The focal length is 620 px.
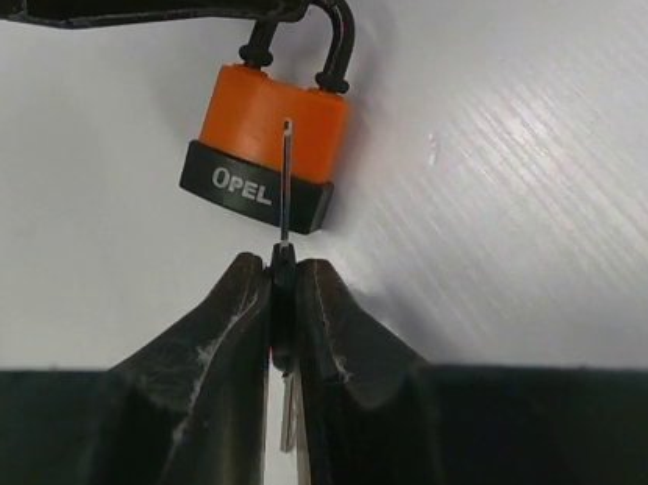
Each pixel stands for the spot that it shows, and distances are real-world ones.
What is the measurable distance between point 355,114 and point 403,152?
21mm

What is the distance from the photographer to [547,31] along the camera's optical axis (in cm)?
17.5

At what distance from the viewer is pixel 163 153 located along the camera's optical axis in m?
0.230

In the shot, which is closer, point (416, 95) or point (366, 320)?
point (366, 320)

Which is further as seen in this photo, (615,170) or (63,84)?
(63,84)

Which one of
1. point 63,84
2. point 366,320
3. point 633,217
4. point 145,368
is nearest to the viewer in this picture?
point 145,368

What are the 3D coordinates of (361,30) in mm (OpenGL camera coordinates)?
(12, 71, -200)

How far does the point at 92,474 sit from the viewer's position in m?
0.032

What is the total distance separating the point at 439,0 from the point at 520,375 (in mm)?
178

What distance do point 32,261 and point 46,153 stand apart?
4.7cm

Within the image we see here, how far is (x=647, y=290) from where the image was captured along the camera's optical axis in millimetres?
160

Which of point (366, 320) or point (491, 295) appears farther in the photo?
point (491, 295)

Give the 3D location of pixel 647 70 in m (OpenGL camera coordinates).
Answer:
(0.086, 0.046, -0.164)

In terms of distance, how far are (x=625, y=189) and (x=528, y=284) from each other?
0.035m

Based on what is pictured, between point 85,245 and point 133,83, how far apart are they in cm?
6.8

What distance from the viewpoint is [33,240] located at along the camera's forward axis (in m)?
0.255

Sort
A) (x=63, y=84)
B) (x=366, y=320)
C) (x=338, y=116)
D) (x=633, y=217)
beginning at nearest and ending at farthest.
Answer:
(x=366, y=320)
(x=633, y=217)
(x=338, y=116)
(x=63, y=84)

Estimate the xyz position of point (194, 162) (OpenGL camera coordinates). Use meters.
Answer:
(-0.041, 0.025, -0.190)

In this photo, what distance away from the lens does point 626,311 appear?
161 mm

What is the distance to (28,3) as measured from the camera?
0.453 ft

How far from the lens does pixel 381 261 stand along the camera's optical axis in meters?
0.190

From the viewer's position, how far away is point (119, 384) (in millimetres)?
36
